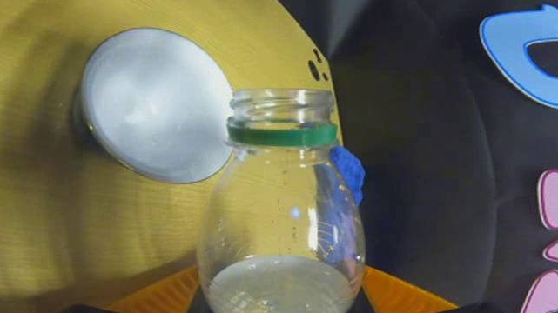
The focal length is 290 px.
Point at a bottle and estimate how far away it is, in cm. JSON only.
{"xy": [279, 247], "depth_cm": 9.0}
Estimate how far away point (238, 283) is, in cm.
9.3
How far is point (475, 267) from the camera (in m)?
0.33
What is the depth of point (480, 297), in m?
0.31
